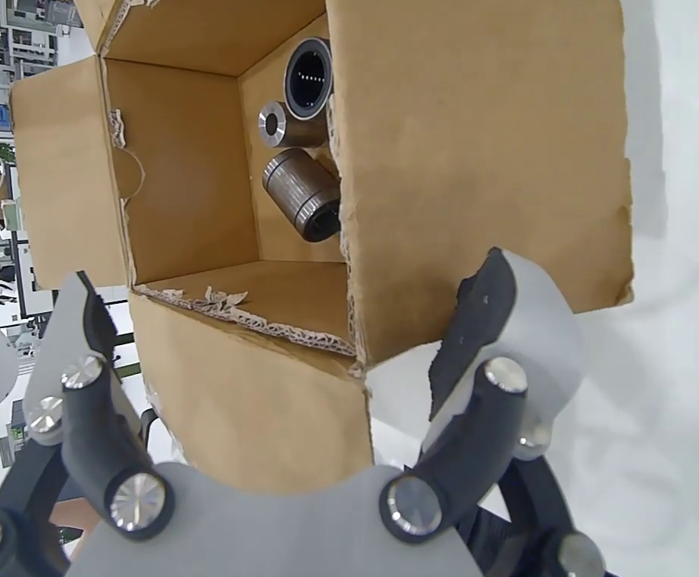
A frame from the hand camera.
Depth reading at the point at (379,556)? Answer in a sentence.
It's about 0.057 m away.
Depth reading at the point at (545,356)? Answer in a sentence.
It's about 0.084 m away.
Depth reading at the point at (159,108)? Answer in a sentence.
It's about 0.326 m away.
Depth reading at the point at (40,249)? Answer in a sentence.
It's about 0.327 m away.
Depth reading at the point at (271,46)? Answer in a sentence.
It's about 0.325 m away.
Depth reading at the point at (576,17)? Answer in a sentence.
It's about 0.132 m away.
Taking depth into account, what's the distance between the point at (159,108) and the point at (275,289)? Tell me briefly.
About 0.244 m apart.
